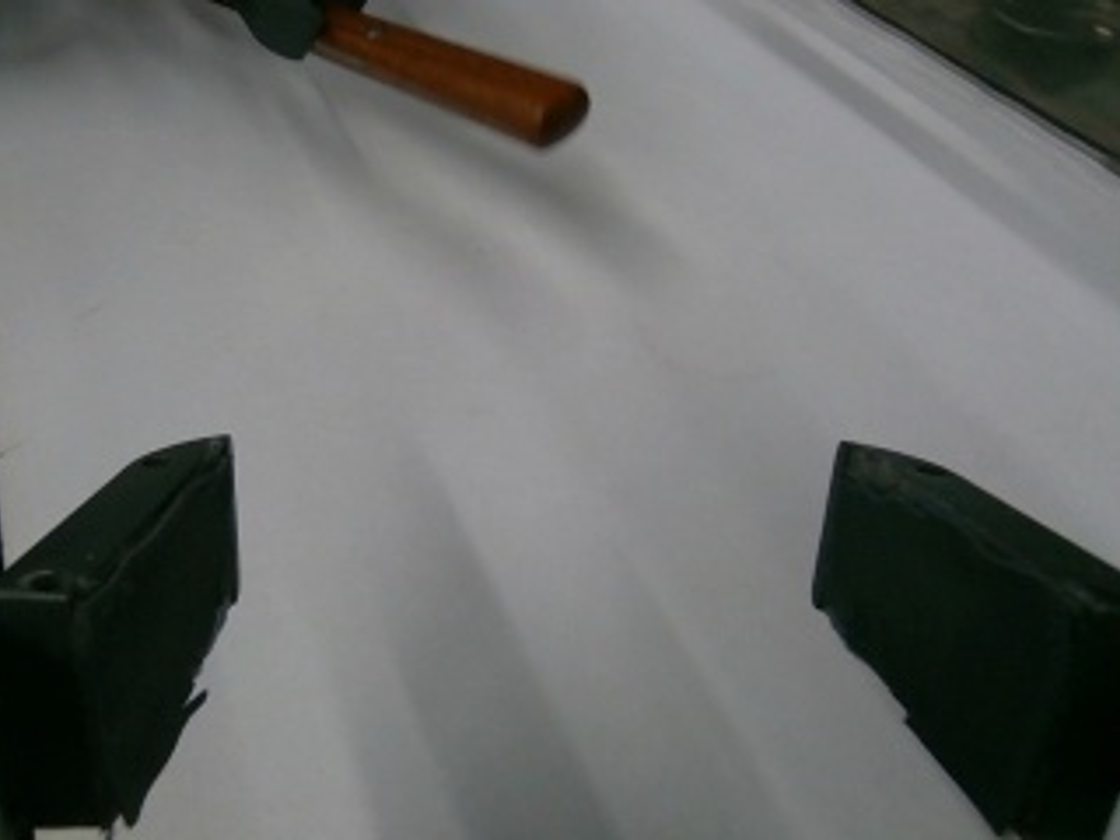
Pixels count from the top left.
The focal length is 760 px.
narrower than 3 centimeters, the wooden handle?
Yes
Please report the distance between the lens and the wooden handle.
Approximately 16.7 centimeters
